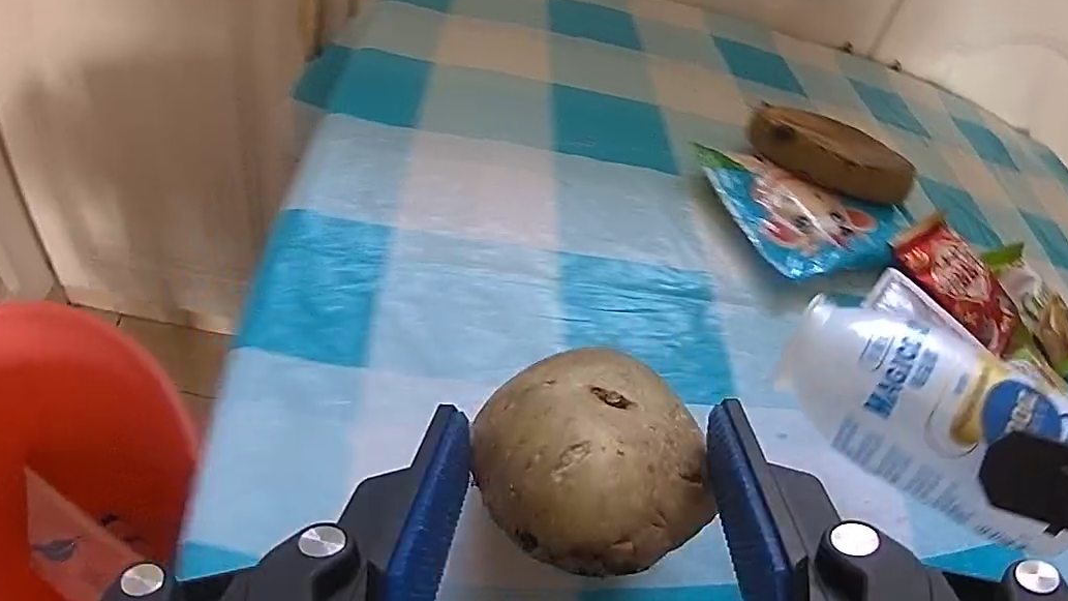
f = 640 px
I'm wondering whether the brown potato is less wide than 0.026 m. no
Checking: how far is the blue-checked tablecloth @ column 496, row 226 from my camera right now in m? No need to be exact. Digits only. 0.22
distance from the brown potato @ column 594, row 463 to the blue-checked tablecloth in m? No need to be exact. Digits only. 0.12
